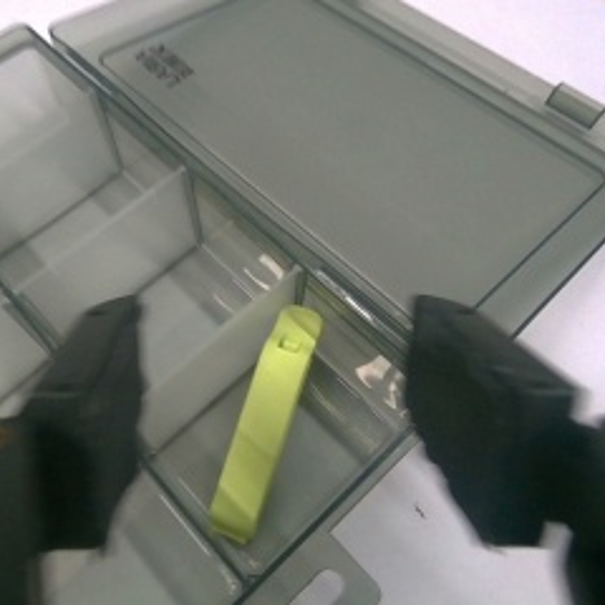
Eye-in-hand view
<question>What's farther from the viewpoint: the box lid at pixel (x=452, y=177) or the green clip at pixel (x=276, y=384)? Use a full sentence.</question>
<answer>Of the two, the box lid at pixel (x=452, y=177) and the green clip at pixel (x=276, y=384), the farther is the box lid.</answer>
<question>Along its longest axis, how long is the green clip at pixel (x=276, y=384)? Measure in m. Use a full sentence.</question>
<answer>The actual length of the green clip at pixel (x=276, y=384) is close to 0.065 m.</answer>
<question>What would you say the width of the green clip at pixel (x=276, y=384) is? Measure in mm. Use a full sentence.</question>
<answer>The real-world width of the green clip at pixel (x=276, y=384) is close to 13 mm.</answer>
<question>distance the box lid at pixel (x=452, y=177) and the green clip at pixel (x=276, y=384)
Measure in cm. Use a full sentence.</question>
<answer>The distance from the box lid at pixel (x=452, y=177) to the green clip at pixel (x=276, y=384) is 11.2 cm.</answer>
